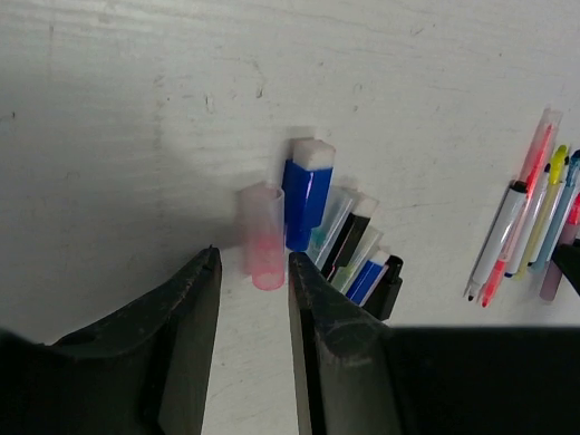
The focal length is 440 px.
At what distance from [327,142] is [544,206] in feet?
0.699

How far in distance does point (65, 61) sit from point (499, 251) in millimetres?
272

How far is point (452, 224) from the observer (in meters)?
0.249

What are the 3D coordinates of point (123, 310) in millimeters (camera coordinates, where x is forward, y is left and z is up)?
(91, 35, -20)

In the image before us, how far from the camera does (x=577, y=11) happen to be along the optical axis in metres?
0.227

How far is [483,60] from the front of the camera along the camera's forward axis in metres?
0.196

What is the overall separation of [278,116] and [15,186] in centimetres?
7.8

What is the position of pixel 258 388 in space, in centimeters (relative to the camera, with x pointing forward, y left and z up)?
(20.4, 1.5, -8.0)

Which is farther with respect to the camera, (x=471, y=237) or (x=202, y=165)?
(x=471, y=237)

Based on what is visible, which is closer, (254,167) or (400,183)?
(254,167)

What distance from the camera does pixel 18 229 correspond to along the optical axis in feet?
0.348

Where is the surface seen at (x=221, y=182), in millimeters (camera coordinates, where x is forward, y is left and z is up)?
(138, 22, 11)

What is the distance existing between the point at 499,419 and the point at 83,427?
0.143 feet

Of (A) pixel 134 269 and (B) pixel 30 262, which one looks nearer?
(B) pixel 30 262

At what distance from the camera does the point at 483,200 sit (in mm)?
259

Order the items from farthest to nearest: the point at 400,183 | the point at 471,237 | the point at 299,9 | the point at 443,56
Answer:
the point at 471,237
the point at 400,183
the point at 443,56
the point at 299,9

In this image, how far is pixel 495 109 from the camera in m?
0.221

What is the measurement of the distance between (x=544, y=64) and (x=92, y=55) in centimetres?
22.6

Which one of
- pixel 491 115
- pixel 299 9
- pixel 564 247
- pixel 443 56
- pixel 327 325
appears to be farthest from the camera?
pixel 564 247

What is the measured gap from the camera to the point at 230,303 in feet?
0.546

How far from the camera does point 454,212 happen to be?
0.243m

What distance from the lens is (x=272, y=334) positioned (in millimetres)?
192

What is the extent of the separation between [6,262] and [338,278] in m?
0.125
